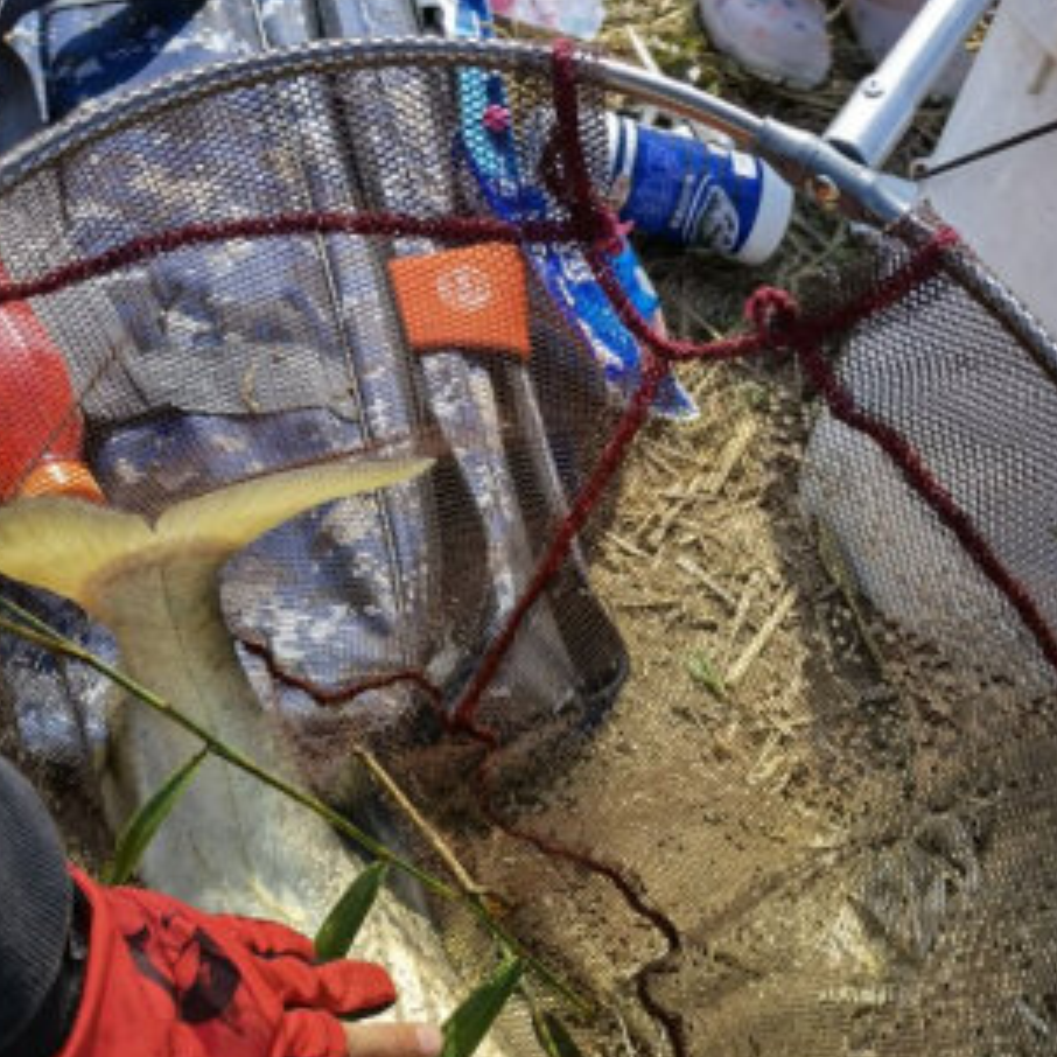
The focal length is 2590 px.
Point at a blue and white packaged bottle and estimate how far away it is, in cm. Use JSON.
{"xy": [694, 190], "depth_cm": 163.3}
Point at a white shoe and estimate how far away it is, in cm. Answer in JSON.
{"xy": [764, 1], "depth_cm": 192.3}
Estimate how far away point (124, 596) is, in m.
1.305
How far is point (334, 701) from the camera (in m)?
1.410
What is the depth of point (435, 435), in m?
1.414
